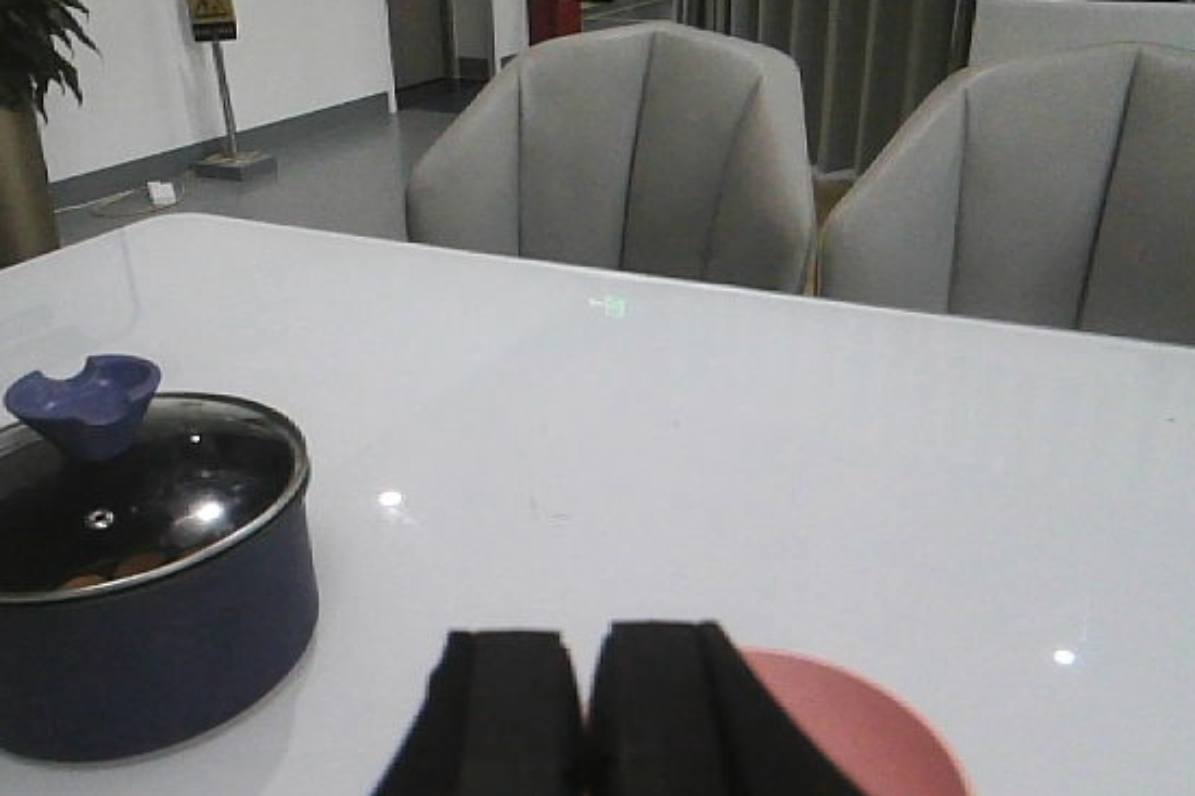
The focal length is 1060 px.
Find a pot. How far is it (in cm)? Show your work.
Position in the image: (105, 569)
Endpoints: (94, 358), (94, 758)
Size in the image = 758 − 358 = 400 px
Real size ≈ 16.9 cm
Distance from the camera = focal length × real size / size in the image = 1060 × 16.9 / 400 = 44.8 cm
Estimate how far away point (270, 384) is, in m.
0.779
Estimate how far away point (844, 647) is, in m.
0.498
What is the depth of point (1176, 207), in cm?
100.9
